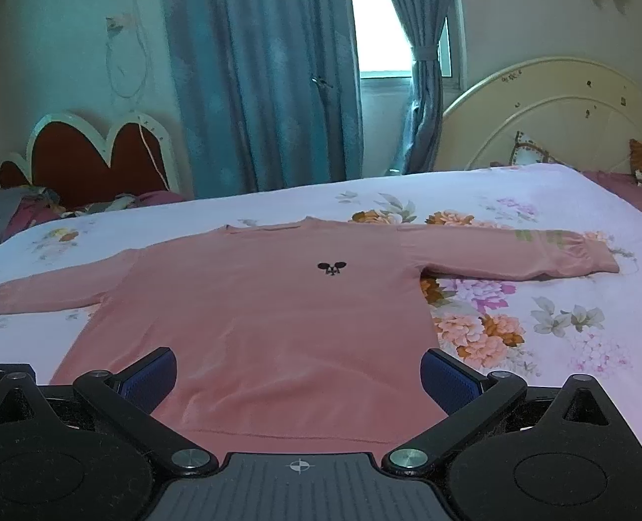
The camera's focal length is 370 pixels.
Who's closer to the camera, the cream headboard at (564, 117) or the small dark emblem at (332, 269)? The small dark emblem
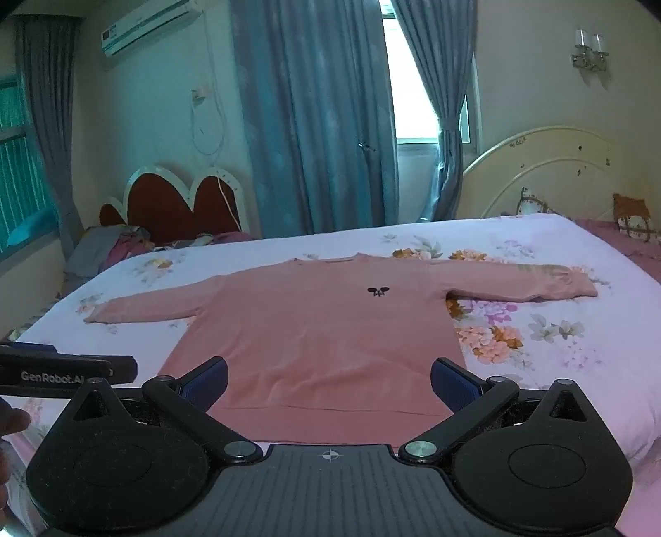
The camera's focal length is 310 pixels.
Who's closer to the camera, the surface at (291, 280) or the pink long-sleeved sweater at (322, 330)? The pink long-sleeved sweater at (322, 330)
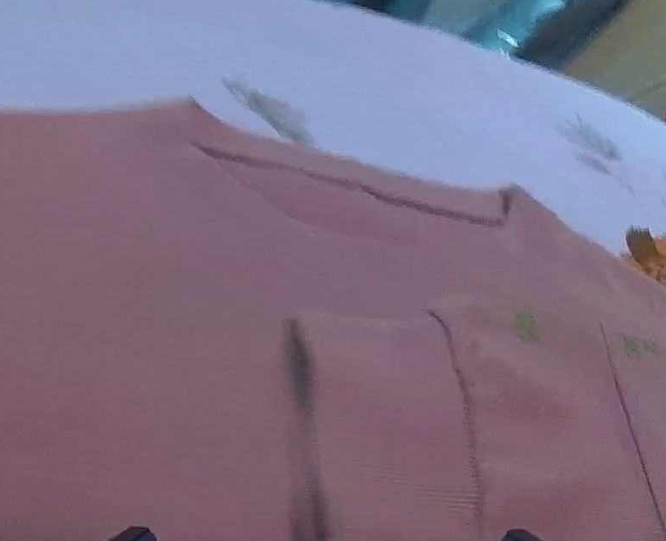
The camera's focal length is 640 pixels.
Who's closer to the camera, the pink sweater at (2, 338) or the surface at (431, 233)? The pink sweater at (2, 338)
